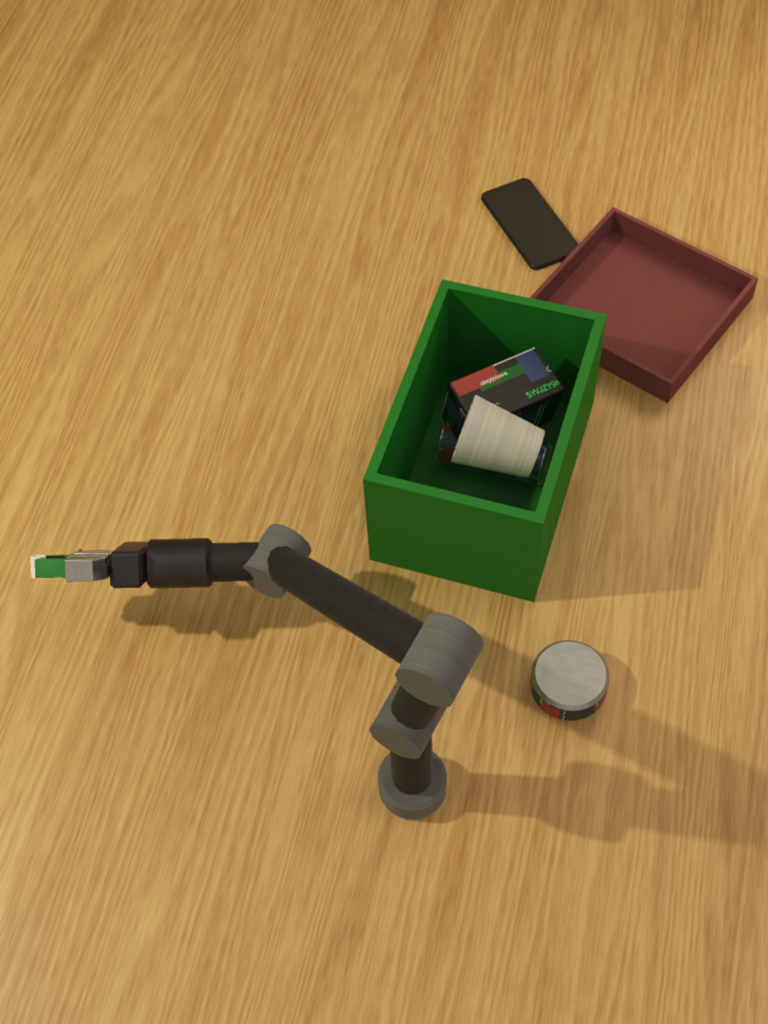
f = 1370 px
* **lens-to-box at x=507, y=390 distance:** 1.6 m
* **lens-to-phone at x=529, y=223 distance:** 1.9 m
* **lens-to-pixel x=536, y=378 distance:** 1.6 m
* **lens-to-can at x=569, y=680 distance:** 1.5 m
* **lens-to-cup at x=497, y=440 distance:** 1.5 m
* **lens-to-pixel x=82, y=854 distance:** 1.4 m
